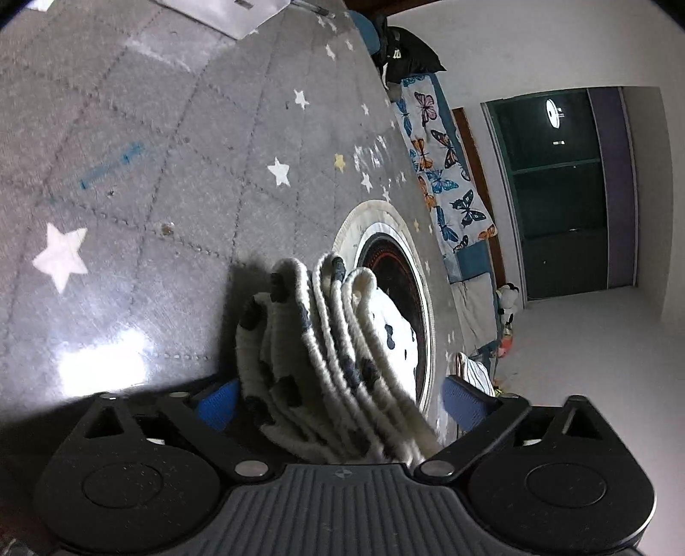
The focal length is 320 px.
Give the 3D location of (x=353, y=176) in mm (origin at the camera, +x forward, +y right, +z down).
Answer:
(323, 10, -133)

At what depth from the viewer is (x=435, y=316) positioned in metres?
0.539

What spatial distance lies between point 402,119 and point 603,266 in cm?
256.7

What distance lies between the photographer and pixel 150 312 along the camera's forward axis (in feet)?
0.398

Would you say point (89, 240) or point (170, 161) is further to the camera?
point (170, 161)

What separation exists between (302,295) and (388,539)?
0.355ft

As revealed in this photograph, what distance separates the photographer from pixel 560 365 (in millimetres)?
2211

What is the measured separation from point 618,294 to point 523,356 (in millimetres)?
1366

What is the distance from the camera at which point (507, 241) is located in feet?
8.452

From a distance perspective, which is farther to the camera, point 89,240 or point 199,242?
point 199,242

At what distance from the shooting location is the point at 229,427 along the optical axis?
14.0 centimetres

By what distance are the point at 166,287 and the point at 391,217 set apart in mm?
337

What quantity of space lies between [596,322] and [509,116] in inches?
79.47

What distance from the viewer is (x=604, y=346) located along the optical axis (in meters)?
2.086

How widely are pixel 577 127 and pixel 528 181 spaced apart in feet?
2.402

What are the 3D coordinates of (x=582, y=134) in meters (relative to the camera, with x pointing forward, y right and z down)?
(1.900, 2.061, -1.444)

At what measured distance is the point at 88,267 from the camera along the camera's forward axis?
9.7cm

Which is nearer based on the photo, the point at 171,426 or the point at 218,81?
the point at 171,426

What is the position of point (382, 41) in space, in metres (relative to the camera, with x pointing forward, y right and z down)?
(1.124, 0.178, -1.216)

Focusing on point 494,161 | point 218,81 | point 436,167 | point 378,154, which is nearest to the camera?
point 218,81

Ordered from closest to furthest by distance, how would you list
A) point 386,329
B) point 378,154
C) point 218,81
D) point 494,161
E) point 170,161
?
point 170,161 → point 218,81 → point 386,329 → point 378,154 → point 494,161

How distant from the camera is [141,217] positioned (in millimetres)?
120

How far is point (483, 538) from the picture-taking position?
0.043m
